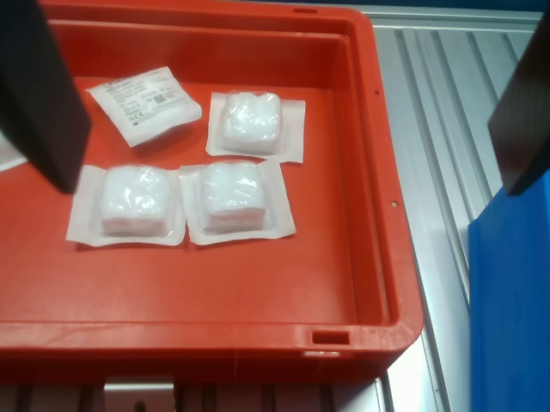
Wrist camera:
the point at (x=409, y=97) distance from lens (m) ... 0.52
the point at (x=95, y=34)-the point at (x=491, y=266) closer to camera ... point at (x=491, y=266)
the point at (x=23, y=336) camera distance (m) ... 0.28
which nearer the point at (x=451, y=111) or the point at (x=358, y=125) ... point at (x=358, y=125)
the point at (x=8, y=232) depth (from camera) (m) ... 0.40
